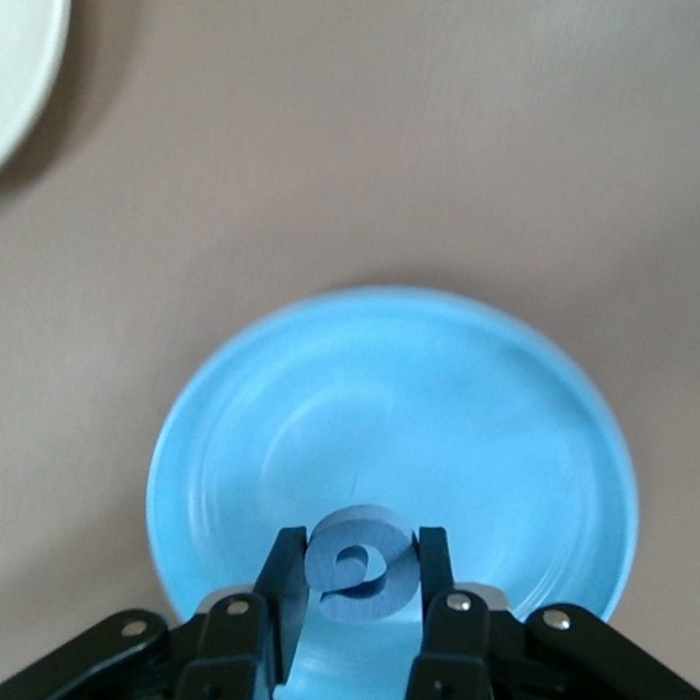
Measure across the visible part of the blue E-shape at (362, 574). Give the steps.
Actual size ≈ 3.0 cm
Opposite edges: (362, 505), (362, 620)
Size in pixels = 620 - 505 = 115 px
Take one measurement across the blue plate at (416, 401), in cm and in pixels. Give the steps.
Actual size ≈ 18.3 cm
Opposite edges: (155, 452), (626, 452)
Size in pixels = 626 - 155 = 471 px
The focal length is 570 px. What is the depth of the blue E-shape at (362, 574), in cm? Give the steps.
Depth = focal length * actual size / size in pixels = 570 * 3.0 / 115 = 14.9 cm
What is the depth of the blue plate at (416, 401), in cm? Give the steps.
Depth = focal length * actual size / size in pixels = 570 * 18.3 / 471 = 22.1 cm
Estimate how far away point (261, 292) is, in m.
0.233
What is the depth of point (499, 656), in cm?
10.5
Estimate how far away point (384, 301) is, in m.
0.211
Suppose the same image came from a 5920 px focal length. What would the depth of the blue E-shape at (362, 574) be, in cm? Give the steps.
Depth = focal length * actual size / size in pixels = 5920 * 3.0 / 115 = 154.4 cm
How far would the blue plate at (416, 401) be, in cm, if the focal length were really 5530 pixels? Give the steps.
Depth = focal length * actual size / size in pixels = 5530 * 18.3 / 471 = 214.9 cm
